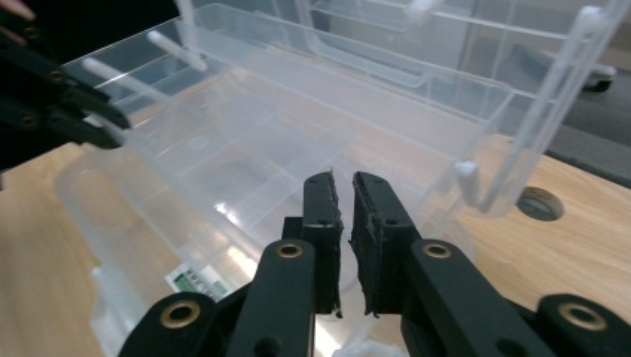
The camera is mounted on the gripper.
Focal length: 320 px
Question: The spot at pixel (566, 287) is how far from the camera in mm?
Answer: 290

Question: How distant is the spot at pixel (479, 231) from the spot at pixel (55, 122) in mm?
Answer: 366

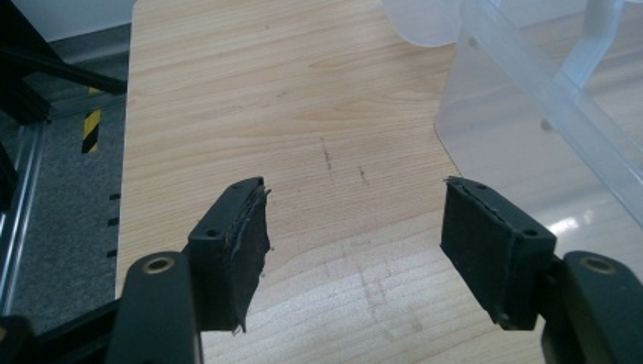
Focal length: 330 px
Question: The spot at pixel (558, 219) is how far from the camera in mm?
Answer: 150

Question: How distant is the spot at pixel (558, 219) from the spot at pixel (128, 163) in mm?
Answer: 277

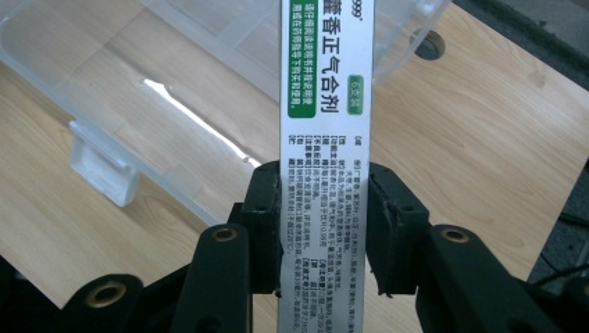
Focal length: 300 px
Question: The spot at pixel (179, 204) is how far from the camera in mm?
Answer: 332

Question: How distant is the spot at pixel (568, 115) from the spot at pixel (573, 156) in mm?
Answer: 57

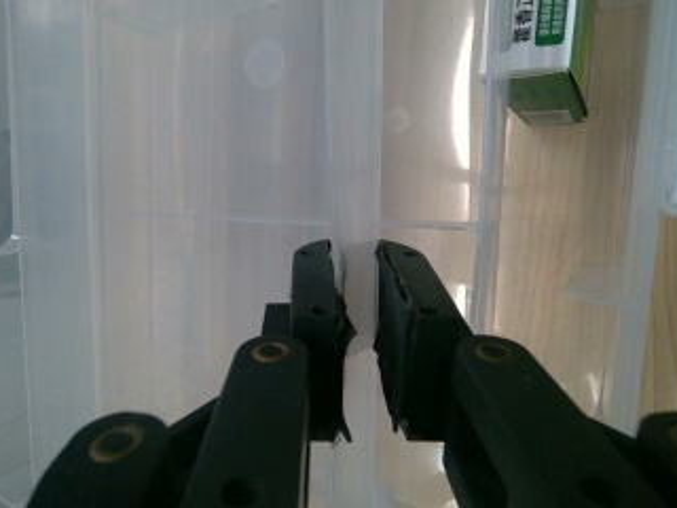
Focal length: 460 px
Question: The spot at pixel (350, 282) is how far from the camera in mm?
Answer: 116

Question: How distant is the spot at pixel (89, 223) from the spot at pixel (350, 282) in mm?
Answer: 184

